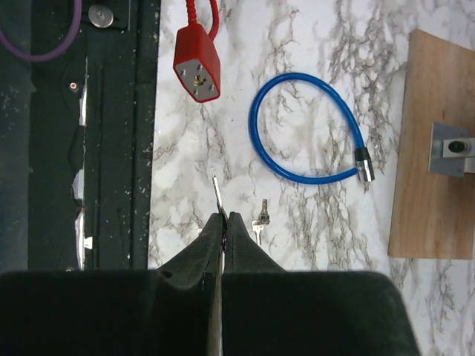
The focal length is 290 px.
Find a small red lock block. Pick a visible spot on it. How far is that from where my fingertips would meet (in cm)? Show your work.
Where the fingertips would meet: at (227, 218), depth ≈ 14.9 cm
Small red lock block: at (197, 64), depth ≈ 15.6 cm
Ahead = object depth − fingertip depth = 15.6 − 14.9 = 0.7 cm
Right of the fingertips ≈ -1.7 cm
Down from the fingertips ≈ -8.1 cm
Straight-line distance = √(ahead² + right² + down²) = √(0.7² + (-1.7)² + (-8.1)²) = 8.3 cm
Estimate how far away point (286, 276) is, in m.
0.03
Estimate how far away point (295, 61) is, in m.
0.48
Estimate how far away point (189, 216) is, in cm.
43.0
